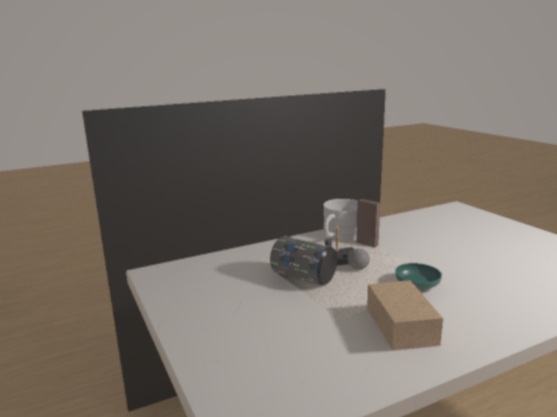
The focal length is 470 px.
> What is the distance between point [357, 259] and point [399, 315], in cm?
23.6 centimeters
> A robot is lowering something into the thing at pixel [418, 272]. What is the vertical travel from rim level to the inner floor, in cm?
1.9 centimeters
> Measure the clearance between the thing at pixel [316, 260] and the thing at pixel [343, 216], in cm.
12.2 centimeters
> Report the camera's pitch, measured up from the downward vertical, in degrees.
72°
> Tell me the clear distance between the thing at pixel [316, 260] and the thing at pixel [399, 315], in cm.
9.5 centimeters
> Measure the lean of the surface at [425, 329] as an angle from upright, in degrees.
0°
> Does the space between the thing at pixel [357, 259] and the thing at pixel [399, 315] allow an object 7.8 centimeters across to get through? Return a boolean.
true
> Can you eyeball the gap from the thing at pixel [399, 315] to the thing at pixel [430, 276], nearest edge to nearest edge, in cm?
4.1 centimeters
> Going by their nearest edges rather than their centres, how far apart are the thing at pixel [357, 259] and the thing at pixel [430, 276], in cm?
5.7 centimeters
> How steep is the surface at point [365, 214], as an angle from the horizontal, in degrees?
90°
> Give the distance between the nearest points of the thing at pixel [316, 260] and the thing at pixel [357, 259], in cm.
3.8 centimeters
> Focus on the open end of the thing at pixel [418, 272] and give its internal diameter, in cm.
7.9 centimeters
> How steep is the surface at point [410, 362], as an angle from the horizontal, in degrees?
0°
